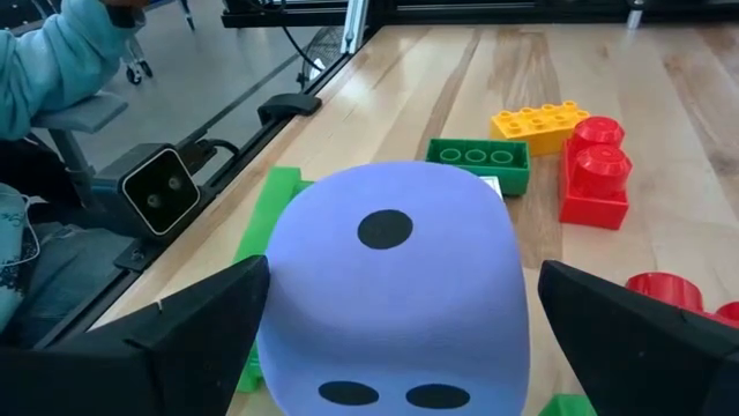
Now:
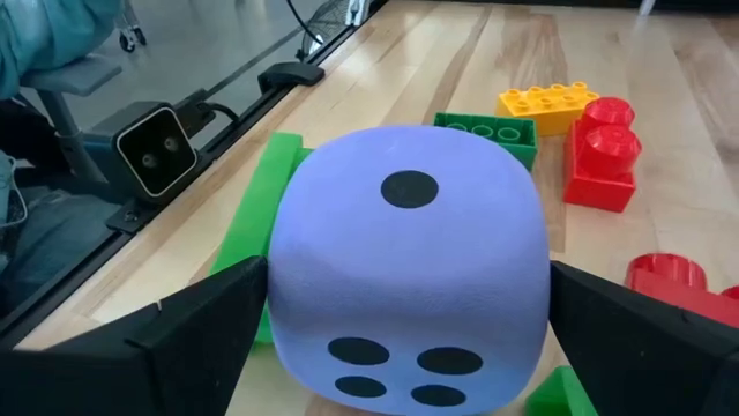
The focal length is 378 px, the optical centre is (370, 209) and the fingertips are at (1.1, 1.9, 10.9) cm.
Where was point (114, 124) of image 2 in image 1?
[120, 168]
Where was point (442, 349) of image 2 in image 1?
[428, 386]
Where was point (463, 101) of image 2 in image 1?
[457, 124]
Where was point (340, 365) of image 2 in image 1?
[332, 406]
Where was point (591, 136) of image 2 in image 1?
[582, 157]
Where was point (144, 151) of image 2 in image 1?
[149, 192]
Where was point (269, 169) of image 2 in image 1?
[268, 203]
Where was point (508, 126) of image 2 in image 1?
[501, 149]
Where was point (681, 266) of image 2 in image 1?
[676, 285]
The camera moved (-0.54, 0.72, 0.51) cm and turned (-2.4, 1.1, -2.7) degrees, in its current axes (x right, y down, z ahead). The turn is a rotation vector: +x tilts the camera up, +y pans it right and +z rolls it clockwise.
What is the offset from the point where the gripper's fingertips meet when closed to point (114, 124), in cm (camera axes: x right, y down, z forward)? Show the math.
Match in image 1: (120, 168)
Lens distortion: small
With the camera's turn undone = (120, 168) rotated by (2.4, -1.1, 2.7) degrees = (110, 139)
Parallax in y = 139 - 124 = 15 px
Pixels from centre = 139 - 209 = -70 px
Depth = (focal length * move down - pixels from centre * move ahead) / parallax = (378 * 0.72 - (-70) * 0.51) / 15 = (272.16 - (-35.7)) / 15 = 307.86 / 15 = 20.5 cm
Right of the camera = (x - centre x) * depth / focal length = (114 - 370) * 20.5 / 378 = -13.9 cm
Down from the camera = (y - centre y) * depth / focal length = (124 - 209) * 20.5 / 378 = -4.6 cm
From the fingertips = (right, down, depth) - fingertips = (-13.9, -4.6, 20.5) - (1.1, 1.9, 10.9) = (-15.0, -6.5, 9.6) cm
Between the fingers? no
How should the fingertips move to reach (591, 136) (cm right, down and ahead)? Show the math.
Match in image 1: (582, 157)
Lens distortion: small
With the camera's turn undone = (582, 157) rotated by (2.4, -1.1, 2.7) degrees = (576, 151)
Parallax in x = 576 - 591 = -15 px
Pixels from centre = 576 - 370 = 206 px
Depth = (focal length * move right - pixels from centre * move ahead) / parallax = (378 * (-0.54) - 206 * 0.51) / (-15) = (-204.12 - 105.06) / (-15) = -309.18 / (-15) = 20.6 cm
Right of the camera ~ 12.2 cm
Down from the camera ~ -4.0 cm
From the fingertips = (right, down, depth) - fingertips = (12.2, -4.0, 20.6) - (1.1, 1.9, 10.9) = (11.1, -5.9, 9.7) cm
Between the fingers? no
